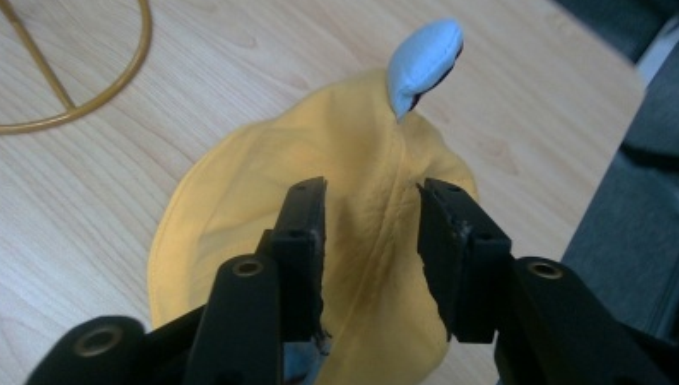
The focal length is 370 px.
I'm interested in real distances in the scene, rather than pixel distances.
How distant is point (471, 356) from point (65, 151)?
287 mm

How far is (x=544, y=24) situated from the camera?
35.6 centimetres

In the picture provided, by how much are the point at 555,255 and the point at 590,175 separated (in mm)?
85

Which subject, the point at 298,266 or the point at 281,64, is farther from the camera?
the point at 281,64

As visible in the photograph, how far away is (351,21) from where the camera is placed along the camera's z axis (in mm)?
302

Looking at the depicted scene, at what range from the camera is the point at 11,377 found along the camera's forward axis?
0.607 feet

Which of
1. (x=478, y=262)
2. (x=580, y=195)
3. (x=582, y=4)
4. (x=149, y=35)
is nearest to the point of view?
(x=478, y=262)

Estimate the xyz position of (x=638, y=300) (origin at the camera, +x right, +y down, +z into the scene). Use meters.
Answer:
(0.874, 0.315, 1.084)

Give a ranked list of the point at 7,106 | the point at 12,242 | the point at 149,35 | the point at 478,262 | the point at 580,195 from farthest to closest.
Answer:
the point at 580,195 → the point at 149,35 → the point at 7,106 → the point at 12,242 → the point at 478,262

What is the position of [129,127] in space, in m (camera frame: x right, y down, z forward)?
(-0.135, -0.042, 0.236)

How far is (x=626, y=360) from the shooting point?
0.164 ft

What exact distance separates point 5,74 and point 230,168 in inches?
6.01

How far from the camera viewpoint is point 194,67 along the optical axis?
259mm

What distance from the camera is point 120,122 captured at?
23.5 cm

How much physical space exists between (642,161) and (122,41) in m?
1.420

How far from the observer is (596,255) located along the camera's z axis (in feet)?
3.578

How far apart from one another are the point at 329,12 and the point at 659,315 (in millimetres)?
1327

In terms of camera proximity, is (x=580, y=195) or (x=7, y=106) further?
(x=580, y=195)

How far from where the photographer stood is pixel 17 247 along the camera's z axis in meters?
0.202

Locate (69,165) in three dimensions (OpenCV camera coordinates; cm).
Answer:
(-16.3, -1.6, 22.1)

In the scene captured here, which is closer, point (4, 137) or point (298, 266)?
point (298, 266)

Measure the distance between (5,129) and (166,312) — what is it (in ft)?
0.480

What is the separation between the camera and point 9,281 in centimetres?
19.7
